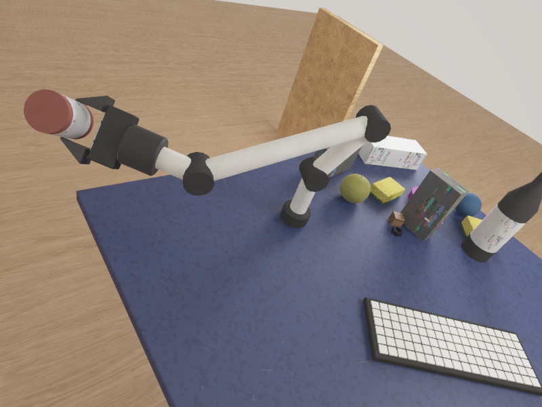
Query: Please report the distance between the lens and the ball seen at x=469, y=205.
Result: 109.3 centimeters
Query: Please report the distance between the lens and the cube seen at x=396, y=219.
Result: 98.4 centimeters
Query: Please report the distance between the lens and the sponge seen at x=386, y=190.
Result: 106.1 centimeters
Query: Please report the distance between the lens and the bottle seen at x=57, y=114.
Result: 56.6 centimeters
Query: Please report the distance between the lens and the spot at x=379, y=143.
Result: 118.8 centimeters
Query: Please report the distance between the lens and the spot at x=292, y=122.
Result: 280.0 centimeters
